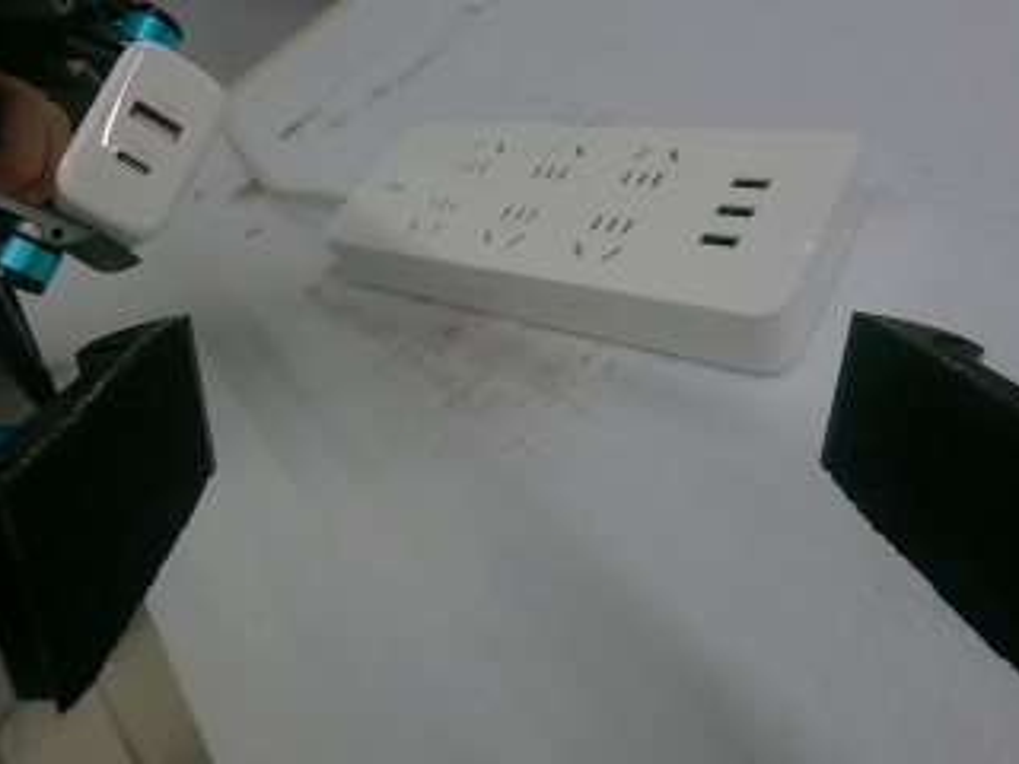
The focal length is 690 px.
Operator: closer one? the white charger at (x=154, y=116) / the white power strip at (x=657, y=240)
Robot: the white charger
